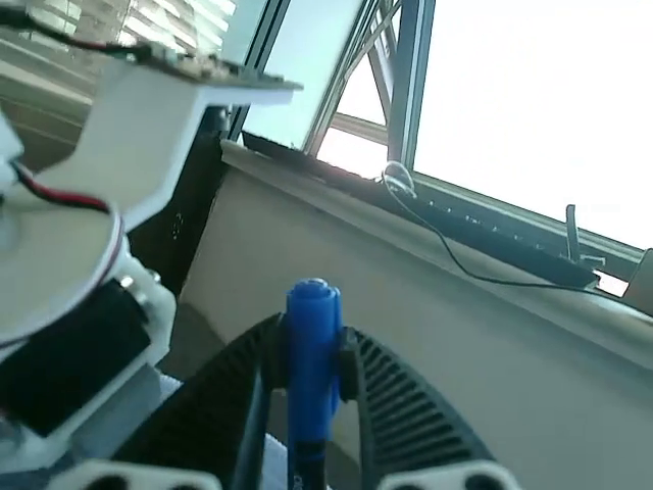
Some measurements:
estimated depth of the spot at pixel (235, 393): 3.8 inches.
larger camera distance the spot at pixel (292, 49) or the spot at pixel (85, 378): The spot at pixel (292, 49).
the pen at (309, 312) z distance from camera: 4.8 inches.
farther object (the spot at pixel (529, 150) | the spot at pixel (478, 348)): The spot at pixel (529, 150).
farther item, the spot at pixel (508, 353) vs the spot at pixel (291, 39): The spot at pixel (291, 39).
